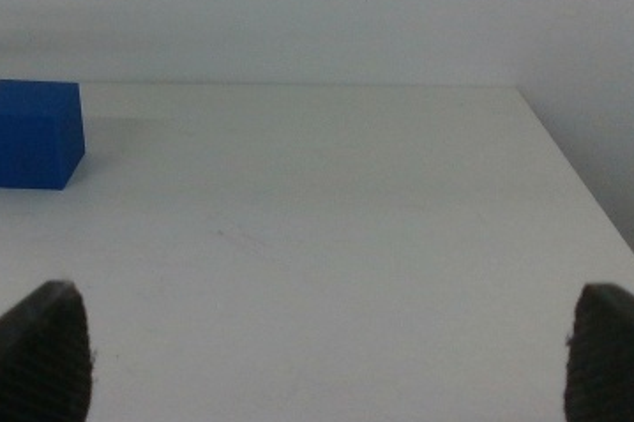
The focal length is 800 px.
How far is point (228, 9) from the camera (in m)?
0.637
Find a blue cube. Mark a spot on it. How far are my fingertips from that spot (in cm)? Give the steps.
Where the fingertips would meet: at (329, 341), depth ≈ 11.9 cm
Blue cube: at (29, 135), depth ≈ 48.0 cm
Ahead = object depth - fingertip depth = 48.0 - 11.9 = 36.1 cm
Right of the fingertips ≈ -15.8 cm
Down from the fingertips ≈ -2.7 cm
Straight-line distance = sqrt(ahead^2 + right^2 + down^2) = sqrt(36.1^2 + (-15.8)^2 + (-2.7)^2) = 39.5 cm
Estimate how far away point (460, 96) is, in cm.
65.1
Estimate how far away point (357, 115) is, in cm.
61.3
